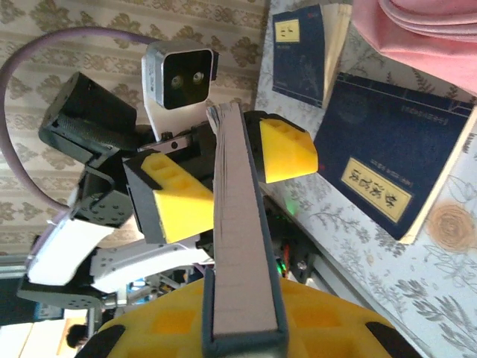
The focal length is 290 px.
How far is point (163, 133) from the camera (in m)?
0.236
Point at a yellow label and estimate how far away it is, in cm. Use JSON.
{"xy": [386, 197], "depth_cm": 28.8}
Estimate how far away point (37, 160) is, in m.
0.652
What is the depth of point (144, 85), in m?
0.214
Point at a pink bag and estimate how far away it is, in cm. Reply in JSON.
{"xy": [429, 35], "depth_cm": 16.2}
